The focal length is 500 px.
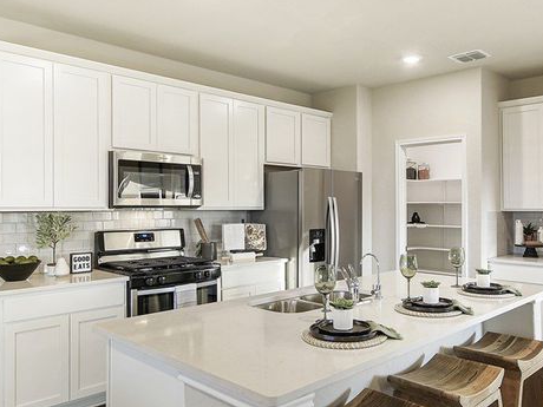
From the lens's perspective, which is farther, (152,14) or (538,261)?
(538,261)

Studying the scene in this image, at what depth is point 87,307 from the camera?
3.58 meters

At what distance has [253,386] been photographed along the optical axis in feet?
4.62

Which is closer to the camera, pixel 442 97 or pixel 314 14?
pixel 314 14

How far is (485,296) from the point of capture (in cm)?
253

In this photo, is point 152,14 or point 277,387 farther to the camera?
point 152,14

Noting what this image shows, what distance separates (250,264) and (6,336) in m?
1.91

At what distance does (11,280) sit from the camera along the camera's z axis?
3571 millimetres

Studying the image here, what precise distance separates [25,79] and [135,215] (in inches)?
53.5

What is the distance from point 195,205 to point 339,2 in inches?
82.4

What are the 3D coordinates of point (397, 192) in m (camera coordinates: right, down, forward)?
(1.38, -0.12, 5.30)

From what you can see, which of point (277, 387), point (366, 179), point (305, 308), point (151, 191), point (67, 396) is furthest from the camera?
point (366, 179)

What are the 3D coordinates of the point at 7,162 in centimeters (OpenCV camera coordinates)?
(-171, -28, 353)

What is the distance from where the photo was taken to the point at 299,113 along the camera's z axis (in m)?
5.38

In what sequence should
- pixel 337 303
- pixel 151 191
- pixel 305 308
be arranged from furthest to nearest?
pixel 151 191 → pixel 305 308 → pixel 337 303

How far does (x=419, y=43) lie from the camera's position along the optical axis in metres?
4.03

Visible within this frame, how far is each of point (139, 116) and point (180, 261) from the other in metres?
1.22

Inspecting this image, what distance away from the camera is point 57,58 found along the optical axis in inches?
147

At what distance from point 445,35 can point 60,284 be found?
335cm

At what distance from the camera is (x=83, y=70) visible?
3.87 meters

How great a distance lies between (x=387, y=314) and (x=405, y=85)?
3.63m

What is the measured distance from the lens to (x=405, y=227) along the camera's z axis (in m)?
5.35

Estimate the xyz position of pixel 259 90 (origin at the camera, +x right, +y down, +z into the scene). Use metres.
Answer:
(-0.12, -1.25, 5.54)
